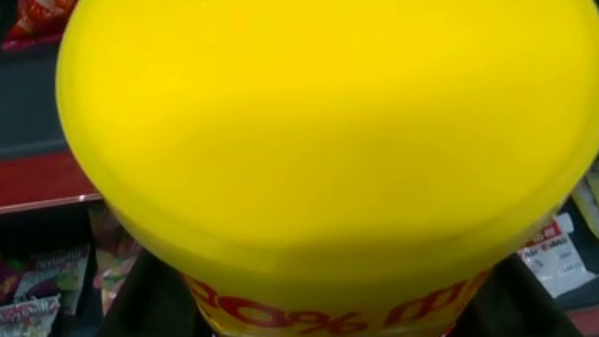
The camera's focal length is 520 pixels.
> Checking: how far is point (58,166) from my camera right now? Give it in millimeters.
371 mm.
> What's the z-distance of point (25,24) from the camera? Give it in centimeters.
48.7 cm.
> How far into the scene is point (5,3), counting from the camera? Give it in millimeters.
539 mm.
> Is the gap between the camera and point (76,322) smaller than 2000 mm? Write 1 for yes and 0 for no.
1
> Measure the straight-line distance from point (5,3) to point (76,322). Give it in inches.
17.5 in.
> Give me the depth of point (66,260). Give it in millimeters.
799 mm.
